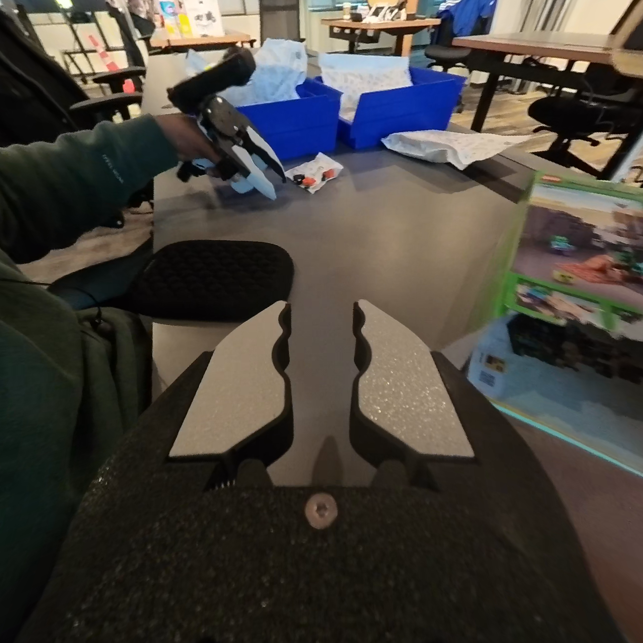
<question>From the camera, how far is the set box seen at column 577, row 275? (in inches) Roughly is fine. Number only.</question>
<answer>7</answer>
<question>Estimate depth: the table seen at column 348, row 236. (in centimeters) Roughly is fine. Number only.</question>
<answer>39</answer>
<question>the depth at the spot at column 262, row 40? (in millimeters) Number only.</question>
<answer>2937</answer>
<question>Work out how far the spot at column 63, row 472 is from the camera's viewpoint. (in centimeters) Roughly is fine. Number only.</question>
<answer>17</answer>
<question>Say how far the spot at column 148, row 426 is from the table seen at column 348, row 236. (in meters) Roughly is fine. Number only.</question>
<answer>0.36</answer>
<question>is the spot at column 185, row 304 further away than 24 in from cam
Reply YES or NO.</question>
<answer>NO.</answer>
